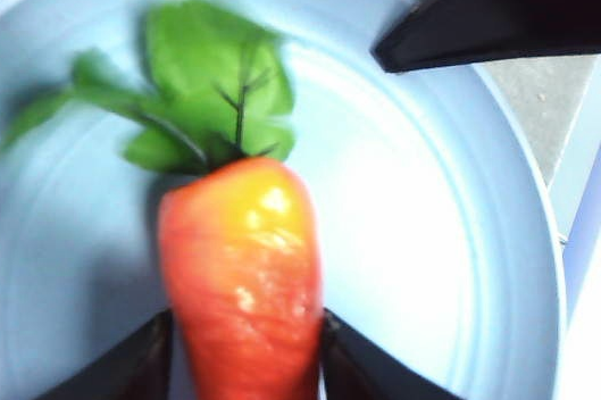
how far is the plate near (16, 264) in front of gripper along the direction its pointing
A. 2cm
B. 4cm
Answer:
A. 2cm
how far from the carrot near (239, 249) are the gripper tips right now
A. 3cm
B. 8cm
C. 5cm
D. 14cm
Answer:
A. 3cm
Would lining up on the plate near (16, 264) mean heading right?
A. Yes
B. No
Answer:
B. No
